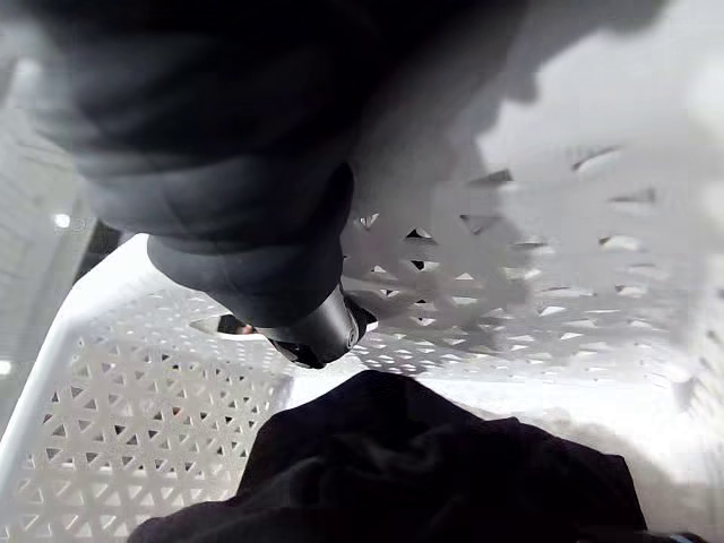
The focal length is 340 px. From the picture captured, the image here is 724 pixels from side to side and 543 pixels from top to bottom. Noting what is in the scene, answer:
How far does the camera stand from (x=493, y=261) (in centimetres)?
8.7

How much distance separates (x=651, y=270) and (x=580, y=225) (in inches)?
1.08

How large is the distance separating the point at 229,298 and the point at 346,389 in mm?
145

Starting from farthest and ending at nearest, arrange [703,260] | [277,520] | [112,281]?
[112,281], [277,520], [703,260]

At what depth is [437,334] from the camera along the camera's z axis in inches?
5.59

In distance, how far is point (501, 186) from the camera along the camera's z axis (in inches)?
2.56

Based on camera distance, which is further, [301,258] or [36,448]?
[36,448]

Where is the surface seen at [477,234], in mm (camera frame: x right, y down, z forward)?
(29, -12, 79)

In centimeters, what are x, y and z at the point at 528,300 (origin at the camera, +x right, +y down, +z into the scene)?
(5.3, 0.5, 10.3)

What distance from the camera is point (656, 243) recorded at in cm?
7.3

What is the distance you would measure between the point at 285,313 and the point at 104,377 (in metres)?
0.184

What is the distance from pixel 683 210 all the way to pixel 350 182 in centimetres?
6.4

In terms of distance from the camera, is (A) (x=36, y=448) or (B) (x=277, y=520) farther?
(A) (x=36, y=448)

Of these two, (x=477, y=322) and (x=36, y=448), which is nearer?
(x=477, y=322)

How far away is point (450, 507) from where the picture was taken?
11.7cm

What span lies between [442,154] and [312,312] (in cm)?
4.4

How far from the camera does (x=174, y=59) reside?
0.037m

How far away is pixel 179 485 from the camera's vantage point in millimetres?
227

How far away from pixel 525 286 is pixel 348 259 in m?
0.051

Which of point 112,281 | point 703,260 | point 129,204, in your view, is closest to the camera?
point 129,204

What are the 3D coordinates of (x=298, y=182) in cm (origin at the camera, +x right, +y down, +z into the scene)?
(-0.9, -1.7, 5.5)

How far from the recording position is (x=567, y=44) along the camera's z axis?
0.142ft

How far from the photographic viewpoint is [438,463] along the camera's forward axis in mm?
135
